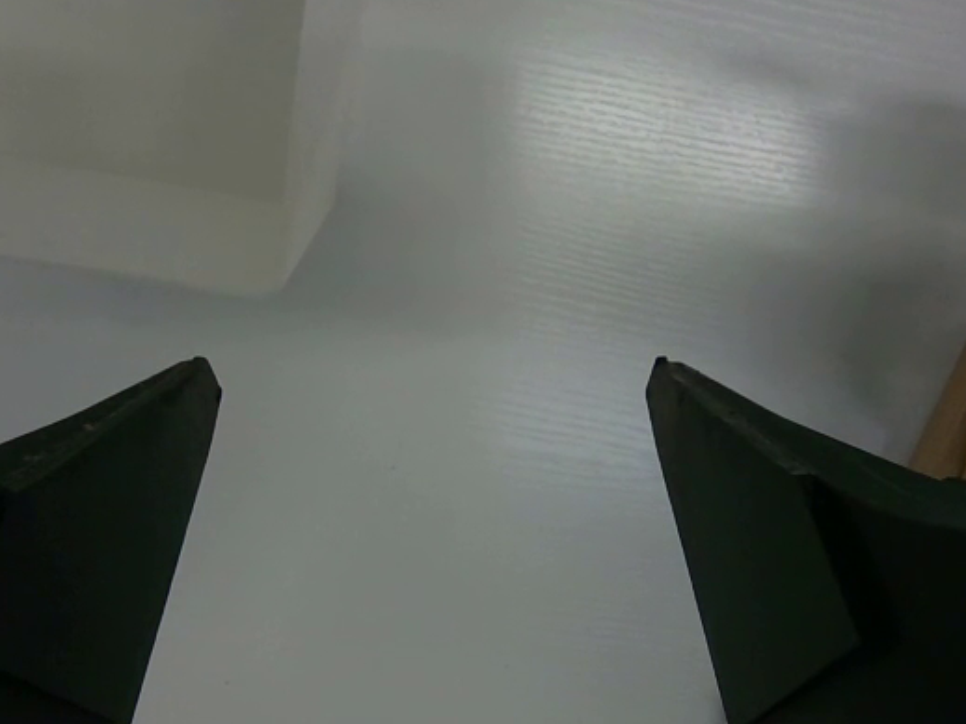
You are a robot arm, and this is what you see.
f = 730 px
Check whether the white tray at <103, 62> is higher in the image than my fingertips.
yes
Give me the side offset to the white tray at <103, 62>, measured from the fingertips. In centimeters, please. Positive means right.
-11.3
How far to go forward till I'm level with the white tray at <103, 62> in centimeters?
13.3
